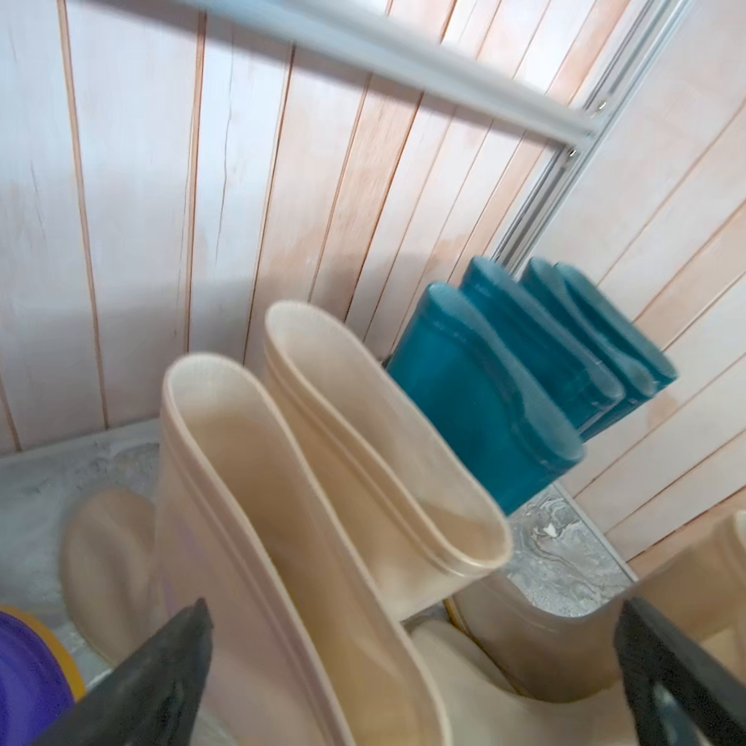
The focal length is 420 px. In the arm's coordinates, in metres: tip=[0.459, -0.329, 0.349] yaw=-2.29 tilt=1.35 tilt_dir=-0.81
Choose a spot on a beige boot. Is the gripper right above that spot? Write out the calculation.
Beige boot: at (422, 519)
Going straight down, the gripper lands at: (344, 694)
Offset right in the image: about 0.026 m
Offset up in the image: about 0.061 m
Image right, in the arm's axes = (cos(yaw), sin(yaw)) = (cos(-2.29), sin(-2.29)) = (-0.659, -0.752)
Image up, in the arm's axes = (-sin(yaw), cos(yaw)) = (0.752, -0.659)
Move = offset right * image right + offset up * image up = 0.026 * (-0.659, -0.752) + 0.061 * (0.752, -0.659) = (0.029, -0.060) m
Goal = tip + move = (0.459, -0.329) + (0.029, -0.060) = (0.488, -0.389) m
Length of the move = sqrt(0.029^2 + (-0.060)^2) = 0.067 m
Lined up (within 0.02 m)? 0.067 >= 0.02, so no
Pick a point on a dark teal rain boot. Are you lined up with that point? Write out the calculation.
Dark teal rain boot: at (488, 408)
Going straight down, the gripper lands at: (344, 694)
Offset right in the image: about 0.085 m
Offset up in the image: about 0.165 m
Image right, in the arm's axes = (cos(yaw), sin(yaw)) = (cos(-2.29), sin(-2.29)) = (-0.659, -0.752)
Image up, in the arm's axes = (-sin(yaw), cos(yaw)) = (0.752, -0.659)
Move = offset right * image right + offset up * image up = 0.085 * (-0.659, -0.752) + 0.165 * (0.752, -0.659) = (0.068, -0.173) m
Goal = tip + move = (0.459, -0.329) + (0.068, -0.173) = (0.527, -0.502) m
Length of the move = sqrt(0.068^2 + (-0.173)^2) = 0.186 m
Lined up (within 0.02 m)? 0.186 >= 0.02, so no
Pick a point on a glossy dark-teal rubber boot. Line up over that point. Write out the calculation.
Glossy dark-teal rubber boot: at (543, 281)
Going straight down, the gripper lands at: (344, 694)
Offset right in the image: about 0.149 m
Offset up in the image: about 0.319 m
Image right, in the arm's axes = (cos(yaw), sin(yaw)) = (cos(-2.29), sin(-2.29)) = (-0.659, -0.752)
Image up, in the arm's axes = (-sin(yaw), cos(yaw)) = (0.752, -0.659)
Move = offset right * image right + offset up * image up = 0.149 * (-0.659, -0.752) + 0.319 * (0.752, -0.659) = (0.142, -0.322) m
Goal = tip + move = (0.459, -0.329) + (0.142, -0.322) = (0.601, -0.651) m
Length of the move = sqrt(0.142^2 + (-0.322)^2) = 0.352 m
Lined up to begin with (within 0.02 m)? 0.352 >= 0.02, so no
